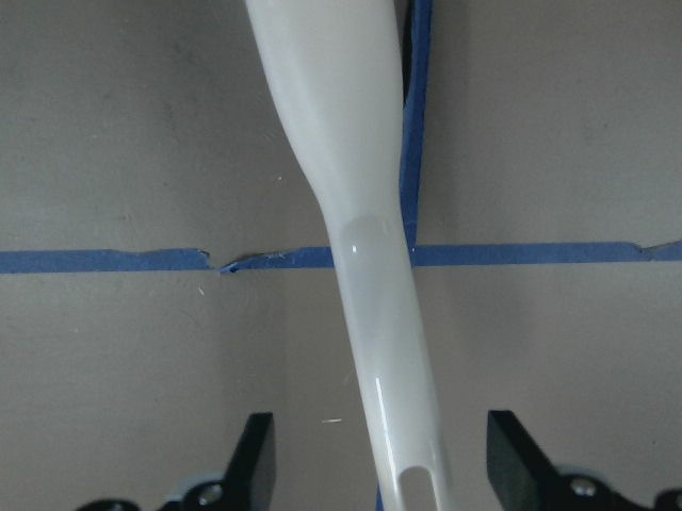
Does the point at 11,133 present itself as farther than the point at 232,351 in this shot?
No

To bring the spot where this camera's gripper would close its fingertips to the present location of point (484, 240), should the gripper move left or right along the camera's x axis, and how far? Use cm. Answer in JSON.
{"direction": "right", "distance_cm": 4.9}

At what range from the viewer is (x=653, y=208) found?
8.39 inches

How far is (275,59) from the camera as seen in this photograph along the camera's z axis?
13.4cm

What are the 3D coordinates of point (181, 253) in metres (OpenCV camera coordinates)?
(-0.070, 0.001, 0.207)

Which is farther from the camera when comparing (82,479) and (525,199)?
(82,479)

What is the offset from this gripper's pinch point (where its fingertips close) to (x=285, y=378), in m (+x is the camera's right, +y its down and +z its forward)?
(-0.041, 0.000, 0.076)

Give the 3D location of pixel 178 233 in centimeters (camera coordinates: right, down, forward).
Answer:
(-7.0, -0.8, 20.3)

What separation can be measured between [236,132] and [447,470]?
0.141 metres

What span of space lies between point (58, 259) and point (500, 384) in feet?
0.691

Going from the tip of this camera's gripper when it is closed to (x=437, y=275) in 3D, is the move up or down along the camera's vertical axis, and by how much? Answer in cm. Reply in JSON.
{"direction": "up", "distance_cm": 5.0}

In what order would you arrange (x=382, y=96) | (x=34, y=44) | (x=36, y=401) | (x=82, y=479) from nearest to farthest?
1. (x=382, y=96)
2. (x=34, y=44)
3. (x=36, y=401)
4. (x=82, y=479)

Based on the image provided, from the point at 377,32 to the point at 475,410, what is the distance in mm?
192

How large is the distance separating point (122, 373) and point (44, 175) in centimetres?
9.5

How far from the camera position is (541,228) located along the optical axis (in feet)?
0.700

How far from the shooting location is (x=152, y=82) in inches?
7.08

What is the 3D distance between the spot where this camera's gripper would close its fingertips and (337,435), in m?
0.099

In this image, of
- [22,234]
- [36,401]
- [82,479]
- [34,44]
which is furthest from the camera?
[82,479]

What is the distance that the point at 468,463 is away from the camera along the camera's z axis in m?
0.266

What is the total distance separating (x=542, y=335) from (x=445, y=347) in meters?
0.047

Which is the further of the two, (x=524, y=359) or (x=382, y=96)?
(x=524, y=359)

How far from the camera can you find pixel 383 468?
0.157 m

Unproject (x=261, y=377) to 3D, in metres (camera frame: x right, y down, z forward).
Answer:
(-0.041, 0.060, 0.234)

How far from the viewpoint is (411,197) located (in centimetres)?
20.3

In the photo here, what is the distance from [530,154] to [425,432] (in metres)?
0.118

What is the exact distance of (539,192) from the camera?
207 millimetres

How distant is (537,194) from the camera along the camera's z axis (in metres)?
0.207
